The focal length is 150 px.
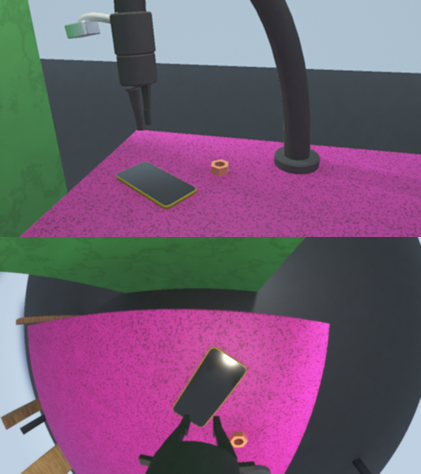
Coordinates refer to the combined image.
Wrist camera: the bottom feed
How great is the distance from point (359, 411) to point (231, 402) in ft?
6.604

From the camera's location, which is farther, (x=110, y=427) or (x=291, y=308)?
(x=291, y=308)

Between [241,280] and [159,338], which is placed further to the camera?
[241,280]

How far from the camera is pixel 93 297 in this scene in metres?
1.219

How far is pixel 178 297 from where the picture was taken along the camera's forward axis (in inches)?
44.69

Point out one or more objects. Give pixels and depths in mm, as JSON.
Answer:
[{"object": "phone", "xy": [209, 386], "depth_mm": 273}, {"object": "nut", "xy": [240, 442], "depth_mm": 292}]

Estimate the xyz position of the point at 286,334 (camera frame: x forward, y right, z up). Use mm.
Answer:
(247, 134, 38)

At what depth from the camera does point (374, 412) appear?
1.088 metres

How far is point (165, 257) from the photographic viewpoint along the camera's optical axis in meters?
0.526

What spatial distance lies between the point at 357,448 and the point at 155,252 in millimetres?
3055

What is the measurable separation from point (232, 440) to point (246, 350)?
7.22 inches

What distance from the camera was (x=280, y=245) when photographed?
36.8 centimetres

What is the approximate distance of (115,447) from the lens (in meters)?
0.361

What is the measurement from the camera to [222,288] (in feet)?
3.467

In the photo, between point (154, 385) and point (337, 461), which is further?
point (337, 461)

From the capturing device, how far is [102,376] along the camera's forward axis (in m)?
0.310

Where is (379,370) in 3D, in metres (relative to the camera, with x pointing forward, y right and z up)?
(1.003, 1.962, -0.180)

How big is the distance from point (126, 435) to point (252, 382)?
0.357m
